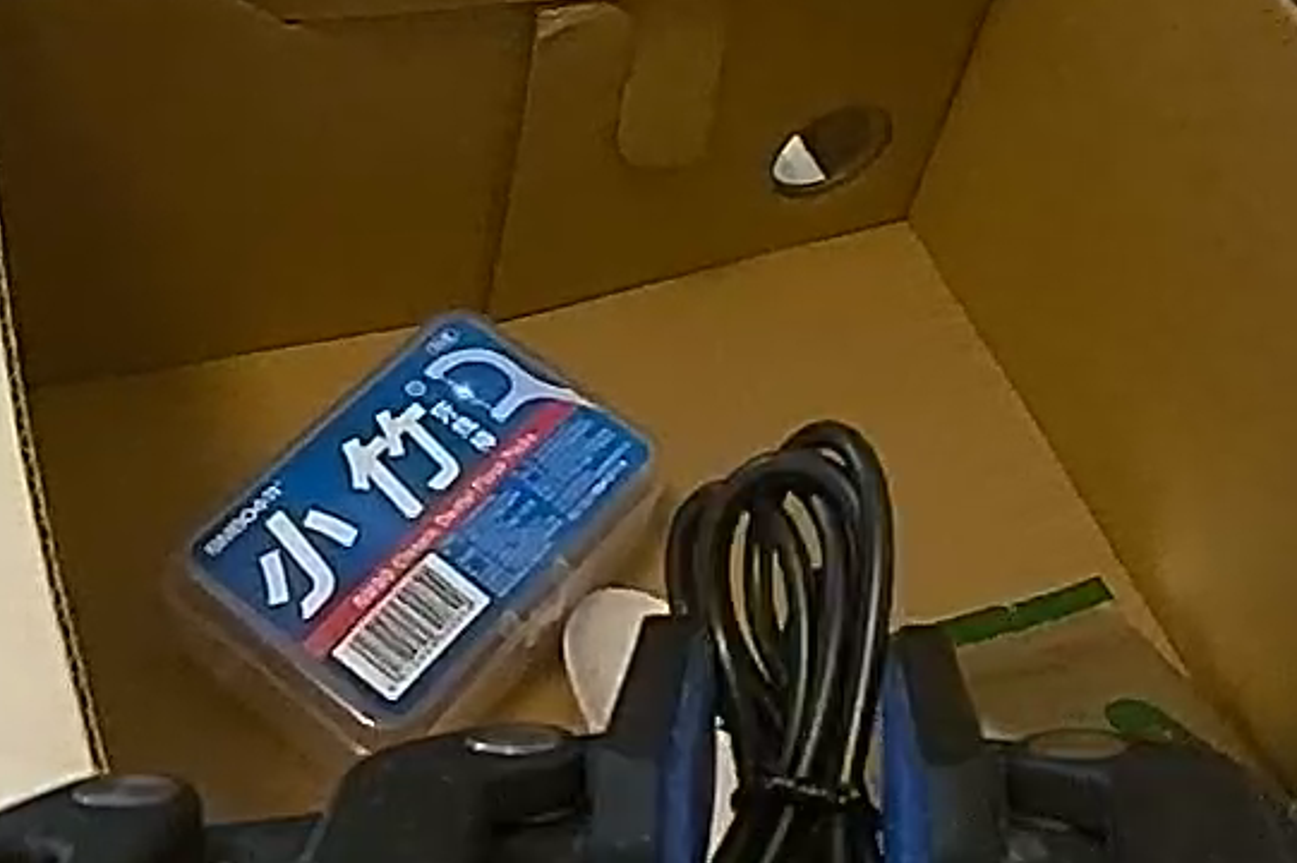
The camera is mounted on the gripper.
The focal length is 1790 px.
Input: If the robot kept only the right half of the image, would the blue packet near 423,538 still be visible?
Output: No.
Input: If the box near 902,116 had to be moved to sit on the centre marker, should it go right or left?
Output: Left.
Input: Drag the box near 902,116 horizontally toward the nearest side edge of the frame. Which of its sides is at the back, right or left?
Output: Left.
